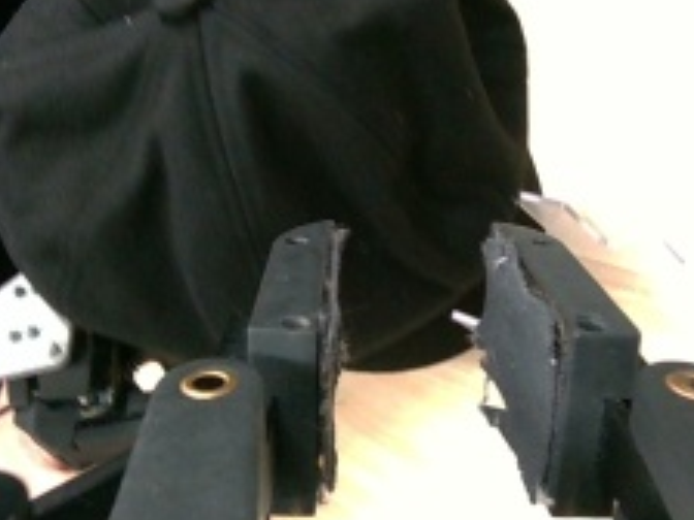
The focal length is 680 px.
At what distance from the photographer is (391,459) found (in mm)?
385

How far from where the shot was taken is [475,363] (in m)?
0.374

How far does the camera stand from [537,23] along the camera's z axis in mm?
443

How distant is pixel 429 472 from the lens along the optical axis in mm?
367

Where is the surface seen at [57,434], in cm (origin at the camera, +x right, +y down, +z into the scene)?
(-12.9, 7.8, 30.2)

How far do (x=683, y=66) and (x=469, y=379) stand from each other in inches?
8.20

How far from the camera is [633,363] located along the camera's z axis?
74mm

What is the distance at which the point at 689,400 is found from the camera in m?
0.068

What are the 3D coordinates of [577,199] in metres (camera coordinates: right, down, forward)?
(0.128, -0.034, 0.373)

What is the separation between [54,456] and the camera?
12.05 inches

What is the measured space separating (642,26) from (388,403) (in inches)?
10.59

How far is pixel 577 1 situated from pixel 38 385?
1.261ft

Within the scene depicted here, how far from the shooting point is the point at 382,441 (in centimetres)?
39.3

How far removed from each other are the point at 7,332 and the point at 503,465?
0.790 ft

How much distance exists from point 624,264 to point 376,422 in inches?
6.51

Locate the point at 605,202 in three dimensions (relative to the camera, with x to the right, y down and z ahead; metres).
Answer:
(0.140, -0.031, 0.361)

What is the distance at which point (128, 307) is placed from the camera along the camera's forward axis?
224mm
